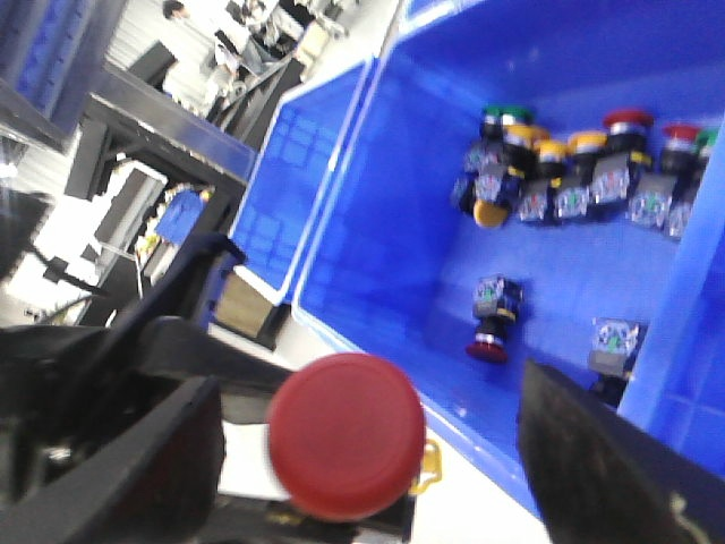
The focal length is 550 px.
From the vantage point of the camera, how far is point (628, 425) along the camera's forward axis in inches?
3.52

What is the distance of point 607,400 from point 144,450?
34.3 centimetres

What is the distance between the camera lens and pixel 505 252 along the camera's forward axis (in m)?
0.543

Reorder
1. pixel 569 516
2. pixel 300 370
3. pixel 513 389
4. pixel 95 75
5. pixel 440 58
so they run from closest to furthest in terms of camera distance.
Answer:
pixel 569 516
pixel 300 370
pixel 513 389
pixel 440 58
pixel 95 75

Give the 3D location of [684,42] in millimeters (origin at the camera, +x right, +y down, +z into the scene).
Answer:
(235, -161, 415)

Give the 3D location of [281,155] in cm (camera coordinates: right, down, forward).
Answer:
(-15.3, -18.7, 99.4)

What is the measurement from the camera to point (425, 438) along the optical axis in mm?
116

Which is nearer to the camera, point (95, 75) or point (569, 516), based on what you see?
point (569, 516)

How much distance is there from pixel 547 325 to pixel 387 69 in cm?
31.0

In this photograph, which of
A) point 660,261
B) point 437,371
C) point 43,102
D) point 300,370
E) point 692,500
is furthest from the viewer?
point 43,102

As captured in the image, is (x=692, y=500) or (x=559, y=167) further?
(x=559, y=167)

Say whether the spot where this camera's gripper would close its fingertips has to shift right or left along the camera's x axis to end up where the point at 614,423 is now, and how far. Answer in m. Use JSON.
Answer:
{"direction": "right", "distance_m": 0.039}

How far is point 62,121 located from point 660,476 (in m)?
0.952

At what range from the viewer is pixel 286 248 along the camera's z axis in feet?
3.293

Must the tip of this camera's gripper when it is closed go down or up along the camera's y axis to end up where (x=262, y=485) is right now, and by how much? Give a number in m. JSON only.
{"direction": "down", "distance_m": 0.026}

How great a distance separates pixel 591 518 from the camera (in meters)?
0.086

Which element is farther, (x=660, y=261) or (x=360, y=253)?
(x=360, y=253)

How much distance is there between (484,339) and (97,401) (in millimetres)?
363

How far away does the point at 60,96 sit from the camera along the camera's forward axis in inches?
33.30

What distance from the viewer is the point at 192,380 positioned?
0.366ft

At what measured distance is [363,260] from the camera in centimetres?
59.8

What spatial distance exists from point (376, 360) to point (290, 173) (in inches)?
35.76

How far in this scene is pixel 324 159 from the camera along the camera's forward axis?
3.336 feet

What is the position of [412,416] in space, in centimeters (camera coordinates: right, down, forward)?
(1.0, 3.3, 11.6)

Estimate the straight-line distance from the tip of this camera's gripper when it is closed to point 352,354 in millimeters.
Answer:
13

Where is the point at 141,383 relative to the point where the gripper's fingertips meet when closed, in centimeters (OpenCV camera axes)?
(-7.7, 1.0, 7.1)

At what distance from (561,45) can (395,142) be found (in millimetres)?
185
